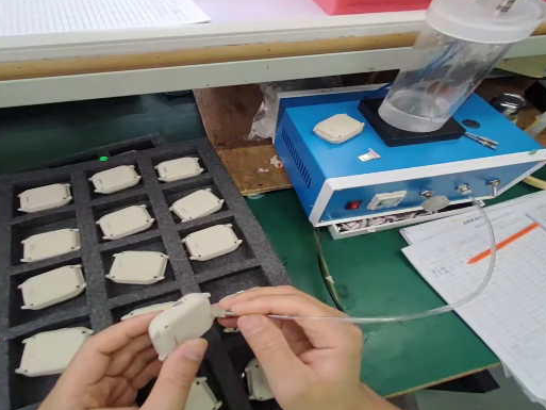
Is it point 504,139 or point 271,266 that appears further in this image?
point 504,139

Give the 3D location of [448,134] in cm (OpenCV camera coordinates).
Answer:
(18.6, -10.0, 36.1)

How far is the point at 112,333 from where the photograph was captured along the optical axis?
216 mm

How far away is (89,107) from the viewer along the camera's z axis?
0.602 metres

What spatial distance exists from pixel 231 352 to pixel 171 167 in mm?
250

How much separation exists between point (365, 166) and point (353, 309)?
0.199 meters

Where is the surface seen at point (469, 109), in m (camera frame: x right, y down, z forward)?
(0.230, -0.148, 0.394)

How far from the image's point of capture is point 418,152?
352mm

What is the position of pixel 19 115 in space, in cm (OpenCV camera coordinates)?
(-47.0, -21.9, 60.5)

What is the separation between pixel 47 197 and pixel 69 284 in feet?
0.435

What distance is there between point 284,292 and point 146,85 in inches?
10.36

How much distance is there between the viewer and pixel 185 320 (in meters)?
0.235

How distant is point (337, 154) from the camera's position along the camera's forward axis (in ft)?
1.123

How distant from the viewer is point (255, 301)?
24.1 cm

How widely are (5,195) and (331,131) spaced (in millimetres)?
352

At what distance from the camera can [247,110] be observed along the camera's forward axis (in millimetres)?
553

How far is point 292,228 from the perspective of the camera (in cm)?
43.8

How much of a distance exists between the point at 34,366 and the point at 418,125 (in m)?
0.434

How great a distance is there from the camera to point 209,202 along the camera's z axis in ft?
1.187
